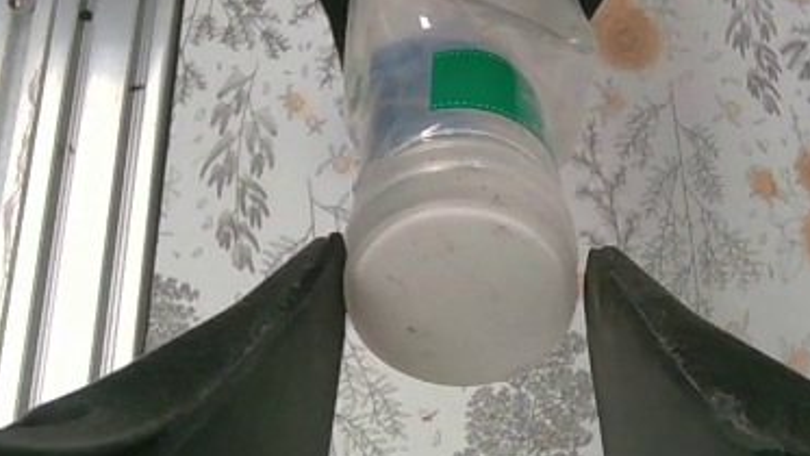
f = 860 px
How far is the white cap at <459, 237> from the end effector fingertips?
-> 9 mm.
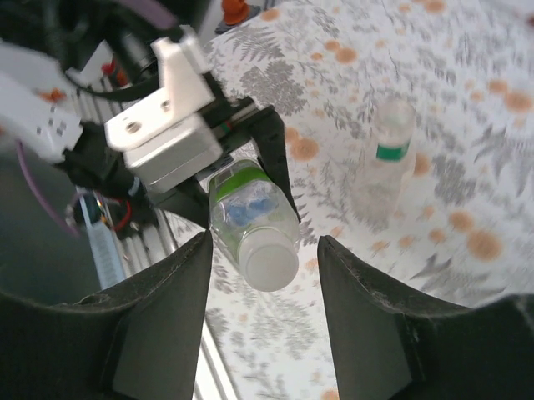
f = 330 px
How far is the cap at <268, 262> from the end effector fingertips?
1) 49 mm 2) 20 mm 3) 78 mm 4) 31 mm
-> 4) 31 mm
